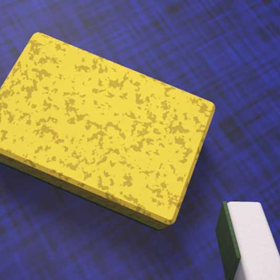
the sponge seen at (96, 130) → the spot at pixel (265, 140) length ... 108 millimetres
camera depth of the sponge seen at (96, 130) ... 174 millimetres
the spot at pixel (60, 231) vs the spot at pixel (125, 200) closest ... the spot at pixel (125, 200)
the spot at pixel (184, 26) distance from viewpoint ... 242 millimetres
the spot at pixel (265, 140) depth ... 221 millimetres
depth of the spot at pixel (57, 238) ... 189 millimetres
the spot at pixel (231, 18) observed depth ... 248 millimetres
